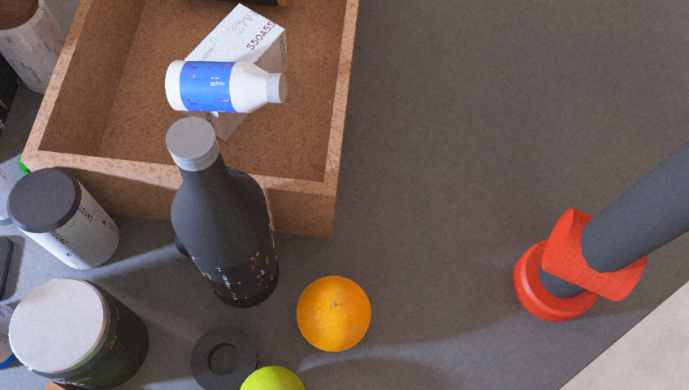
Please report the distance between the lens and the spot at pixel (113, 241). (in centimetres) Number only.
61

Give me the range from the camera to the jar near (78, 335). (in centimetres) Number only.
47

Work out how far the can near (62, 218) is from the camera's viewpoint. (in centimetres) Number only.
51

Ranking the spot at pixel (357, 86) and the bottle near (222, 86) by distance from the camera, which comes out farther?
spot at pixel (357, 86)

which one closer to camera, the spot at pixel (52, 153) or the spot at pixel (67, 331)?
spot at pixel (67, 331)

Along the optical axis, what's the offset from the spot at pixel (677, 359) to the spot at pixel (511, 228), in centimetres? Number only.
-66

